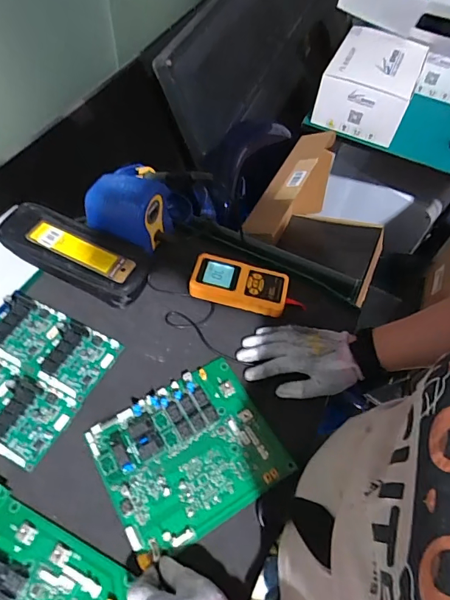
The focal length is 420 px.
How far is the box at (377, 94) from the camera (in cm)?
102.2
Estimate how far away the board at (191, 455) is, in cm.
50.4
